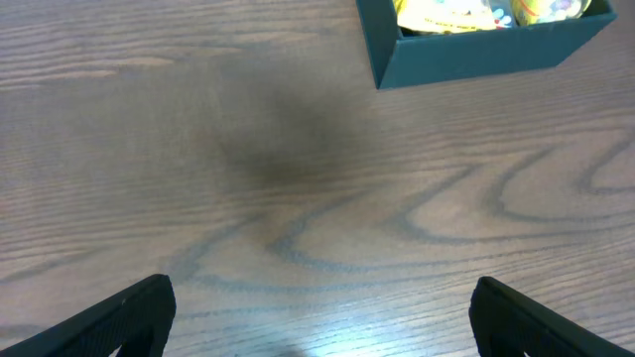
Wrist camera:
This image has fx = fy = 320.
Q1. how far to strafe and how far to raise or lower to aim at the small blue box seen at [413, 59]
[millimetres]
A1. The move is 84 mm right and 41 mm up.

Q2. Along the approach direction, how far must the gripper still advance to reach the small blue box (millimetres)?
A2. About 237 mm along the axis.

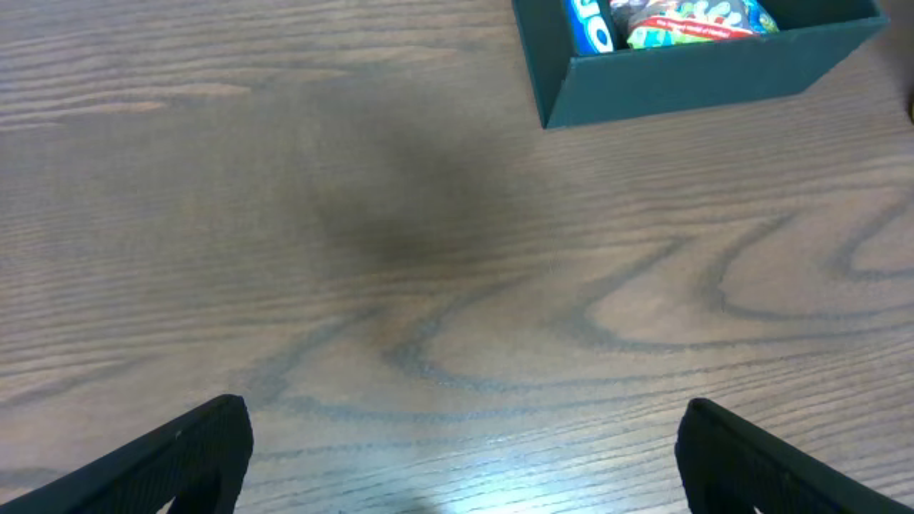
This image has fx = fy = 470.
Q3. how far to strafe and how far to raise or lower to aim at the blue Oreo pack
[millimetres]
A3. The move is 88 mm right and 66 mm up.

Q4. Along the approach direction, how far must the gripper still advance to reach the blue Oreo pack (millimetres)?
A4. About 266 mm along the axis.

